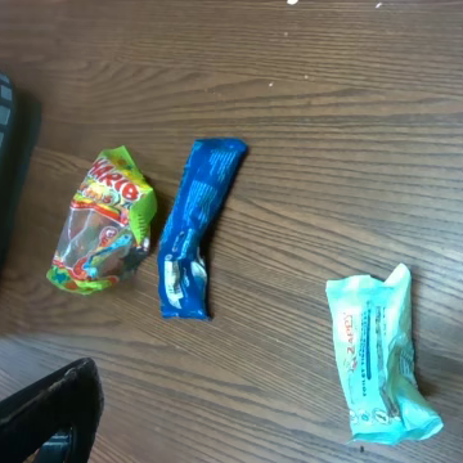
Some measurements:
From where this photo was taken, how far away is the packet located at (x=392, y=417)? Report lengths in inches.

Approximately 11.0 inches.

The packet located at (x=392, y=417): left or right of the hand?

Right.

